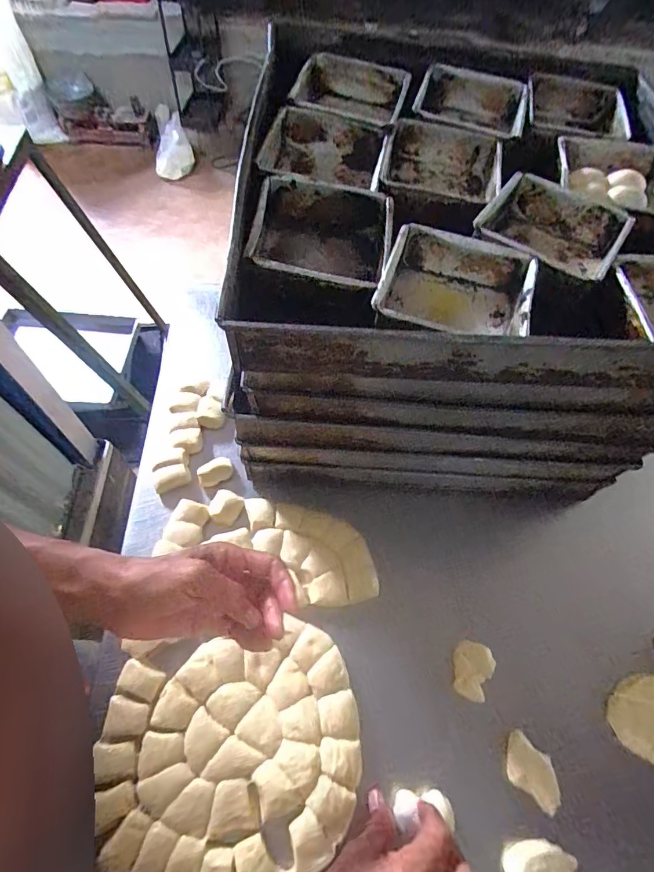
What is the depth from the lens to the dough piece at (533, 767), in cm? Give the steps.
Opposite edges: (514, 730), (552, 816)
Real span parallel to the image plane ≈ 9.0 cm
Span in pixels = √((552 - 514)² + (816 - 730)²) = 94 px
Focal length ≈ 440 px
Depth = focal length · real span / span in pixels = 440 · 9.0 / 94 = 42.1 cm
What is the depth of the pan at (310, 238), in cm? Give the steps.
Opposite edges: (254, 214), (390, 250)
Real span parallel to the image plane ≈ 12.8 cm
Span in pixels = √((390 - 254)² + (250 - 214)²) = 141 px
Depth = focal length · real span / span in pixels = 440 · 12.8 / 141 = 39.9 cm
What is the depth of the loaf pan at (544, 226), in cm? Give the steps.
Opposite edges: (493, 198), (618, 253)
Real span parallel to the image plane ≈ 13.1 cm
Span in pixels = √((618 - 493)² + (253 - 198)²) = 137 px
Depth = focal length · real span / span in pixels = 440 · 13.1 / 137 = 42.1 cm
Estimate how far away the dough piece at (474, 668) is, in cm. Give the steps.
Opposite edges: (474, 641), (474, 703)
Real span parallel to the image plane ≈ 6.5 cm
Span in pixels = 703 - 641 = 62 px
Depth = focal length · real span / span in pixels = 440 · 6.5 / 62 = 46.1 cm
